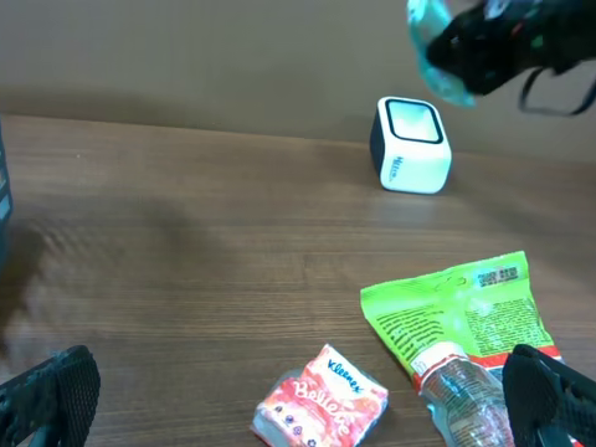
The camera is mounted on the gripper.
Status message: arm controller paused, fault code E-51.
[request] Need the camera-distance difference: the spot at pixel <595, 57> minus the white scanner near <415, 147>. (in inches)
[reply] -9.0 inches.
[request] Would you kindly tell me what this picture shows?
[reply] A robot gripper is over a brown wooden table holding a few packaged items and a small white and black device, while another robotic arm holds something light teal near a plain wall.
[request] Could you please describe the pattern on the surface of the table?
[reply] The table has a brown wood-grain pattern with streaks running across it.
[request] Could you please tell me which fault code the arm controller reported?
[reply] The arm controller reported fault code E-51.
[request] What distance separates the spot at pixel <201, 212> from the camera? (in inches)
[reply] 16.9 inches.
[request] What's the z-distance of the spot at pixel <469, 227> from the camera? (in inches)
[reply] 18.9 inches.
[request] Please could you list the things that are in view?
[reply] In view are a pink packet, a bright green packet, a clear bottle-like item with a white cap, a white and black box-shaped device, a light teal item held by a robotic arm, black gripper fingers, a partly visible dark object at the left edge, a wooden table and a wall.
